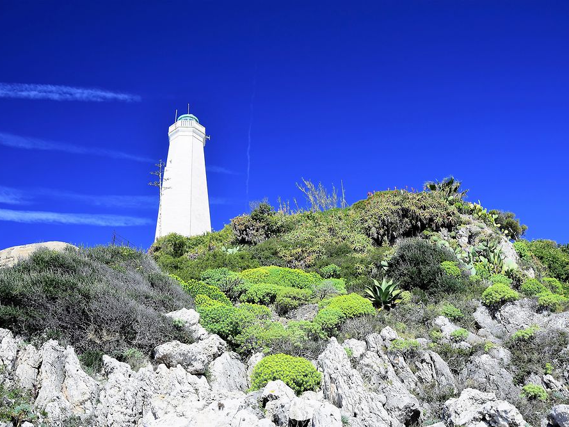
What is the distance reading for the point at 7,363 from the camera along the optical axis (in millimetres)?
7670

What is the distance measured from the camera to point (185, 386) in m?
8.43

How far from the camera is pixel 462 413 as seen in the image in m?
7.70

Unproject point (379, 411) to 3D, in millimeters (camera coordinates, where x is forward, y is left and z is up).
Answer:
(7932, -1666, -3476)

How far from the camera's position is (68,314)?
8.99 meters

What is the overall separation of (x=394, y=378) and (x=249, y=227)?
42.7 ft

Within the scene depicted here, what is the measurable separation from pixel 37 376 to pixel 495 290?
10723 millimetres

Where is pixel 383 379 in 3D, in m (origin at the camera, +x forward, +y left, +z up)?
(8.94, -1.97, -3.30)

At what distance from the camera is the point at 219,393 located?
8.54 m

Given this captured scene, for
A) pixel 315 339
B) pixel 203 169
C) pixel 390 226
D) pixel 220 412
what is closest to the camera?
pixel 220 412

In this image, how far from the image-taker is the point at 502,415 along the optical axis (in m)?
7.40

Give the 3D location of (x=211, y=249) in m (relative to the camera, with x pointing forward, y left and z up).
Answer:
(20.73, 3.32, -1.64)

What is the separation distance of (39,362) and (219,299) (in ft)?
18.0

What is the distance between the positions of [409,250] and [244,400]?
918 cm

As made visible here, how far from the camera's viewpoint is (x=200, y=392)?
839 cm

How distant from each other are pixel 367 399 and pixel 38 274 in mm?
7349

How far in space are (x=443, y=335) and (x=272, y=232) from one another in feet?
38.5

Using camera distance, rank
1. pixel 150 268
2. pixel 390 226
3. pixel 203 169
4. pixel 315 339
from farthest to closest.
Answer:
pixel 203 169
pixel 390 226
pixel 150 268
pixel 315 339

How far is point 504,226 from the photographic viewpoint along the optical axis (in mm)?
20620

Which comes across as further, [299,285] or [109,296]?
[299,285]

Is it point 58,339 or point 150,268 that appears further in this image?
point 150,268

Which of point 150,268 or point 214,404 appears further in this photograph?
point 150,268

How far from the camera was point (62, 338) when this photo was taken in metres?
8.57
